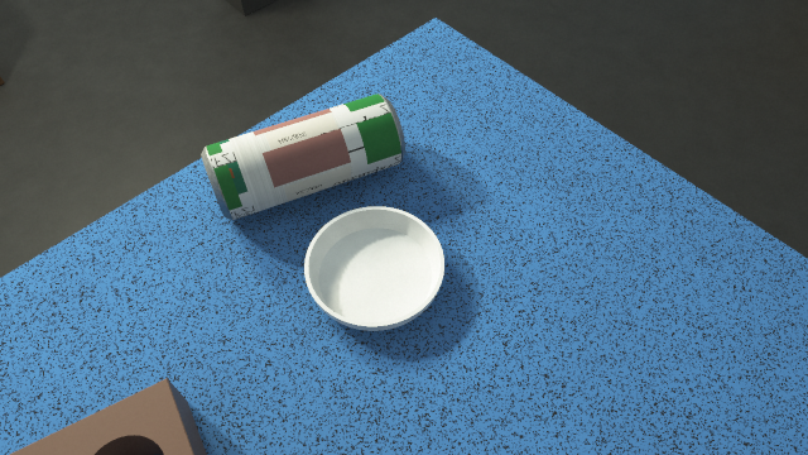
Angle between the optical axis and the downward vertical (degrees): 35
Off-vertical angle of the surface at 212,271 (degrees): 90
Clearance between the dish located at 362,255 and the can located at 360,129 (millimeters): 25
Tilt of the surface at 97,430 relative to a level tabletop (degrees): 0
